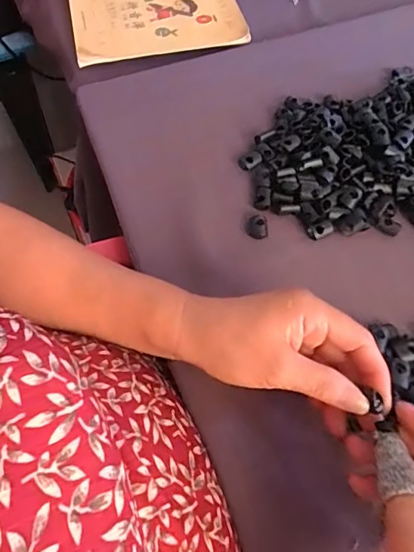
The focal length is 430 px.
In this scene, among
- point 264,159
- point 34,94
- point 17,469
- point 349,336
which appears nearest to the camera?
point 17,469

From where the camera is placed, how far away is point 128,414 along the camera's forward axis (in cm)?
28.7

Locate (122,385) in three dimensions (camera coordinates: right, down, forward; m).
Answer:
(-0.059, 0.069, 0.303)

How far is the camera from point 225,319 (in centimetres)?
28.9

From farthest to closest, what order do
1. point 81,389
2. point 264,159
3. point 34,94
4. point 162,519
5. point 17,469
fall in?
point 34,94 > point 264,159 > point 162,519 > point 81,389 > point 17,469

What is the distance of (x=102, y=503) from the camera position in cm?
19.6

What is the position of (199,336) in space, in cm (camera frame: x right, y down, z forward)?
(-0.7, 3.5, 28.9)

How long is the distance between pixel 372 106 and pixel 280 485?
35.3cm

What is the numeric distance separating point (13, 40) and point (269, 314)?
0.70 m

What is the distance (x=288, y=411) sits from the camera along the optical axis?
337 millimetres

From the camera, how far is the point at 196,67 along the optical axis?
46.1 cm

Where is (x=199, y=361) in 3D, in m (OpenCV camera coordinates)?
(-0.007, 0.051, 0.298)

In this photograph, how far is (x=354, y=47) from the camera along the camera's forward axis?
479 mm

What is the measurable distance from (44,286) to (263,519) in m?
0.21

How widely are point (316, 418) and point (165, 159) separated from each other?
9.96 inches

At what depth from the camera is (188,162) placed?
0.41m

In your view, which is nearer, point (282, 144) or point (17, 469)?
point (17, 469)

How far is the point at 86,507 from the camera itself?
19.3 cm

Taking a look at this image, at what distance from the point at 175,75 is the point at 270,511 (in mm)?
404

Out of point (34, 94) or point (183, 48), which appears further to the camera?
point (34, 94)

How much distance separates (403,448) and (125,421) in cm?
16.3

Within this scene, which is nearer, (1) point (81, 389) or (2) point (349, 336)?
(1) point (81, 389)

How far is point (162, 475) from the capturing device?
0.27 m
